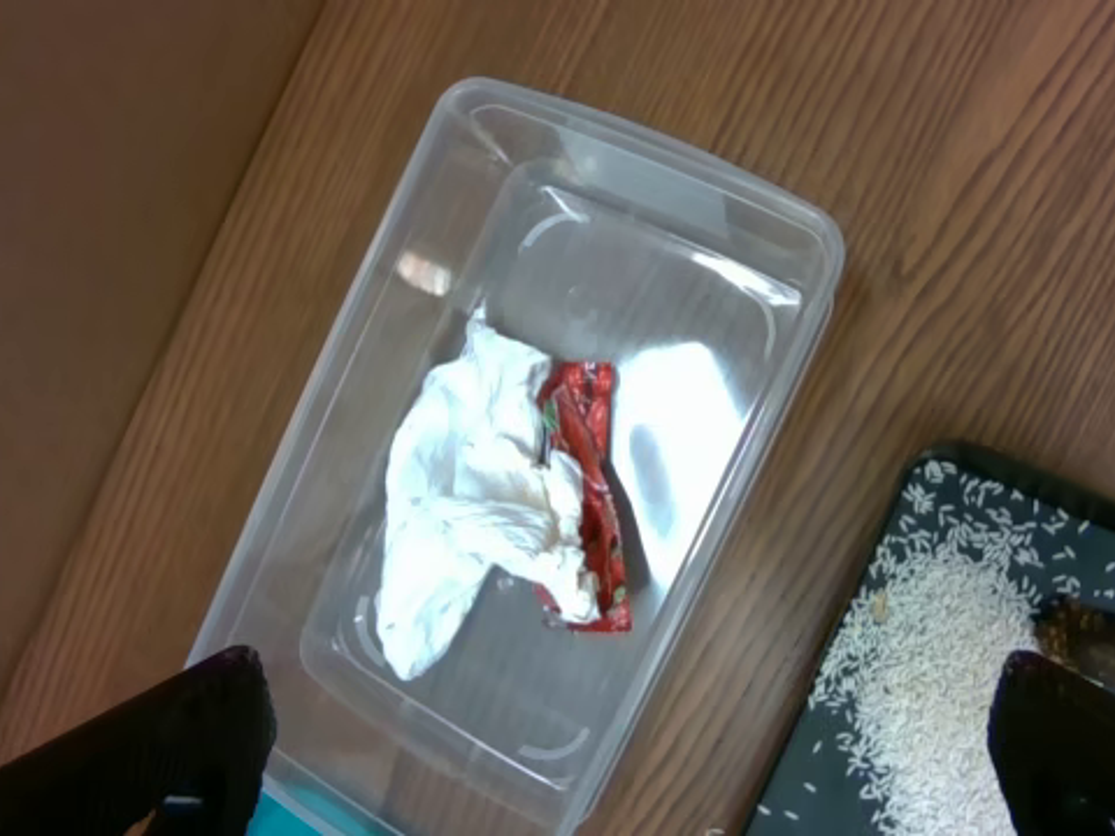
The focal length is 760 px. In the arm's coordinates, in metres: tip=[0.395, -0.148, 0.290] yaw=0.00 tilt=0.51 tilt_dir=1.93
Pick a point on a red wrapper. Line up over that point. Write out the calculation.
Red wrapper: at (574, 398)
Spot straight below the gripper: (743, 509)
Error right in the picture ≈ -0.085 m
Error up in the picture ≈ 0.056 m
Picture right, in the arm's axes = (cos(yaw), sin(yaw)) = (cos(0.00), sin(0.00)) = (1.000, 0.000)
Picture up, in the arm's axes = (-sin(yaw), cos(yaw)) = (0.000, 1.000)
Move = error right × picture right + error up × picture up = -0.085 × (1.000, 0.000) + 0.056 × (0.000, 1.000) = (-0.085, 0.056) m
Goal = tip + move = (0.395, -0.148) + (-0.085, 0.056) = (0.310, -0.092) m
Length of the move = √((-0.085)² + 0.056²) = 0.102 m
Lined up already (within 0.02 m)? 0.102 ≥ 0.02, so no
